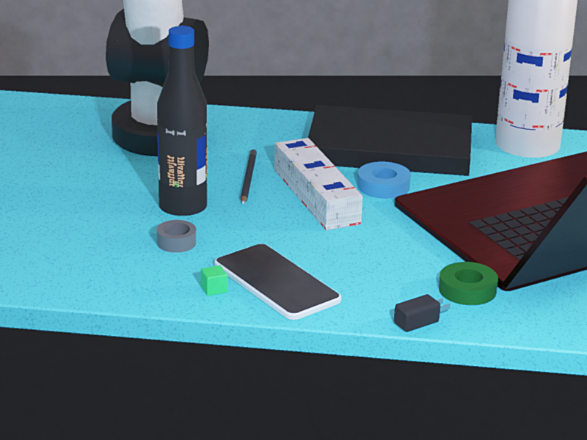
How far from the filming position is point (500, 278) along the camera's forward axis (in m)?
1.763

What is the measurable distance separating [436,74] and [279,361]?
1.683 metres

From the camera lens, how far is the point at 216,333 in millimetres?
1694

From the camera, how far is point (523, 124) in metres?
2.055

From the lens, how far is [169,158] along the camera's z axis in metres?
1.870

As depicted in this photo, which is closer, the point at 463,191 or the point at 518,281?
the point at 518,281

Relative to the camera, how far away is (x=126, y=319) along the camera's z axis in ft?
5.573

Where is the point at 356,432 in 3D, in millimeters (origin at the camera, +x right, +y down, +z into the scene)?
(126, 427, 3118)

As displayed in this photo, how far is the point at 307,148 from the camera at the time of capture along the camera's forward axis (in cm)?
198.8

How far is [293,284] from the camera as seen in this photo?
1746 millimetres

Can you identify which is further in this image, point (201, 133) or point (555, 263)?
point (201, 133)

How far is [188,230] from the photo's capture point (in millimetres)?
1843

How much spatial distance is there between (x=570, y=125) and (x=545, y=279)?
108.59 inches

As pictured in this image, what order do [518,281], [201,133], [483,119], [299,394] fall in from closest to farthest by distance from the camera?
[518,281], [201,133], [299,394], [483,119]

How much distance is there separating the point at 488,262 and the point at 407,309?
17.0 centimetres

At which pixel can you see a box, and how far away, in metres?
(393,138), 2.054 metres

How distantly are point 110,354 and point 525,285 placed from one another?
5.662 feet

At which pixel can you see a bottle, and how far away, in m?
(182, 131), 1.850 m

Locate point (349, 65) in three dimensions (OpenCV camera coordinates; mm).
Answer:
(171, -472, 4737)
